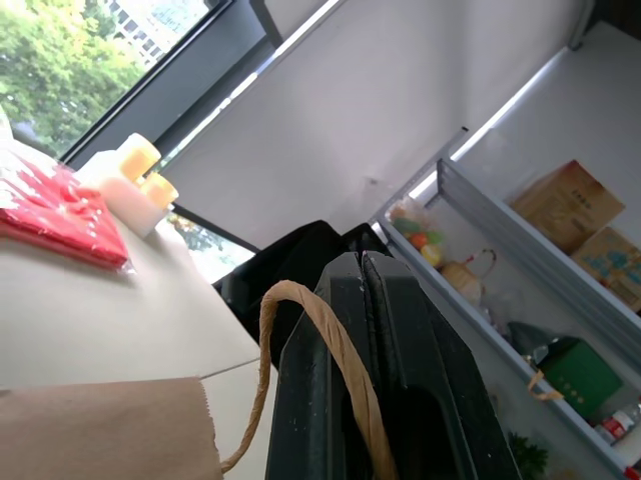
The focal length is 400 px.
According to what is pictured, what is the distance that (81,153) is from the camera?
1070 mm

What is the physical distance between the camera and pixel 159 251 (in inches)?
27.42

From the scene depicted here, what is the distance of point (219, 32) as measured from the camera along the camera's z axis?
1.05 m

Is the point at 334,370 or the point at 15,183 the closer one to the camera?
the point at 334,370

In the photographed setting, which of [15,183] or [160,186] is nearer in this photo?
[15,183]

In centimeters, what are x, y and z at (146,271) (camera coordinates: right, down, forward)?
(-26.7, 4.6, 60.2)

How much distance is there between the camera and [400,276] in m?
0.08

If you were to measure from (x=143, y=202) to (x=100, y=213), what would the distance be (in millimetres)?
93

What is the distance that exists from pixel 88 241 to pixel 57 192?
3.31 inches

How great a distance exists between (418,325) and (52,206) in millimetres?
512

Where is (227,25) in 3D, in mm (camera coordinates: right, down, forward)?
(-250, -582, 1052)

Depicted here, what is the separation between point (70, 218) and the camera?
0.47 metres

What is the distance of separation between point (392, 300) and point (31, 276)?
43.8 centimetres

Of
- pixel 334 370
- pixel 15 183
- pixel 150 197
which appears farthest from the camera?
pixel 150 197

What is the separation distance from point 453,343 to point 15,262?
1.478 ft

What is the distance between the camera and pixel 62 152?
3.542 feet

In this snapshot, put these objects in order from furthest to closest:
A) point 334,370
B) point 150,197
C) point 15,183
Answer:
point 150,197
point 15,183
point 334,370

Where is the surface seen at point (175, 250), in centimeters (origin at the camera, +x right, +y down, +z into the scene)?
(-27.7, 1.8, 75.3)

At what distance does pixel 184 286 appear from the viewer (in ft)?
2.22

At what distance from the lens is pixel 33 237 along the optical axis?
408 millimetres

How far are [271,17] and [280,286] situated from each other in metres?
1.05

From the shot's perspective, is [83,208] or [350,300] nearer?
[350,300]

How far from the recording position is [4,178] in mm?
416
